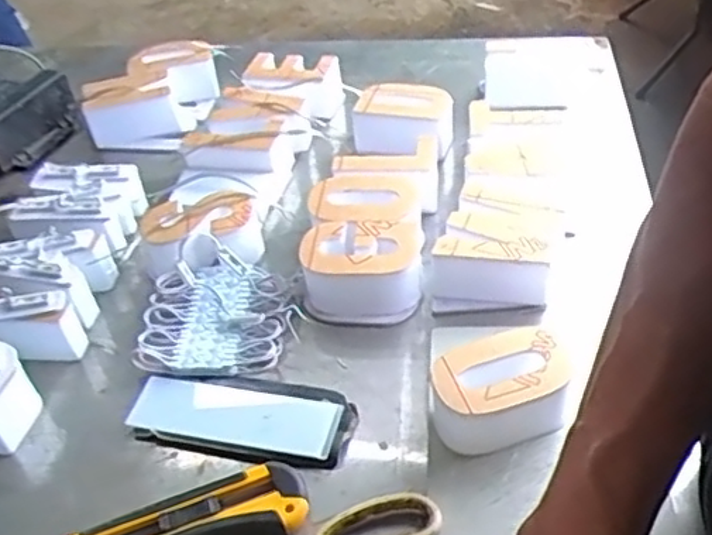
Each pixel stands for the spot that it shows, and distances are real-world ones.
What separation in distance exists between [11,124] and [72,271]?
236mm

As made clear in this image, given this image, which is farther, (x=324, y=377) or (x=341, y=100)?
(x=341, y=100)

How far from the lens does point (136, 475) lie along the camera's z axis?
0.496 m

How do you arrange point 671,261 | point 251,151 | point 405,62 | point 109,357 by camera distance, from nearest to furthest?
point 671,261 < point 109,357 < point 251,151 < point 405,62

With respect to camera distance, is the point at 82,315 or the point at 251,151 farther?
the point at 251,151

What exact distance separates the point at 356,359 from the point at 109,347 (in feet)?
0.591

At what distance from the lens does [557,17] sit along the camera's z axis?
2.624m

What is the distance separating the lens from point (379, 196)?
611mm

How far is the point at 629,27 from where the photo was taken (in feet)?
7.828

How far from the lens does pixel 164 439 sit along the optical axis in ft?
1.683

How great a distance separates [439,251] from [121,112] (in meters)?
0.357

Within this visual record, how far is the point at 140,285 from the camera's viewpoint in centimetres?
64.3

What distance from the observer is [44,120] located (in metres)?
0.766

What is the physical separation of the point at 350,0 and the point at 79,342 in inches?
94.79

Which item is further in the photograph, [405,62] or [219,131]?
[405,62]

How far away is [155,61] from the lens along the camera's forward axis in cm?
79.2

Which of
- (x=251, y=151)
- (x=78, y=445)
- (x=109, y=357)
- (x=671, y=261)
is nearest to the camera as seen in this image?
(x=671, y=261)

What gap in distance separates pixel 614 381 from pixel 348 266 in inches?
9.85

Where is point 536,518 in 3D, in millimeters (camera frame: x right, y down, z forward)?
(81, 113, 358)

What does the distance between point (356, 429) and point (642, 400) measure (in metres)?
0.214

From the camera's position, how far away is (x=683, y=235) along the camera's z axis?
342 mm

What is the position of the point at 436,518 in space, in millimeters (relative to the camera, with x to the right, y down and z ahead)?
(45, 138, 441)

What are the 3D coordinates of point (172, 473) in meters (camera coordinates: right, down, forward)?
(-0.110, 0.124, 0.490)
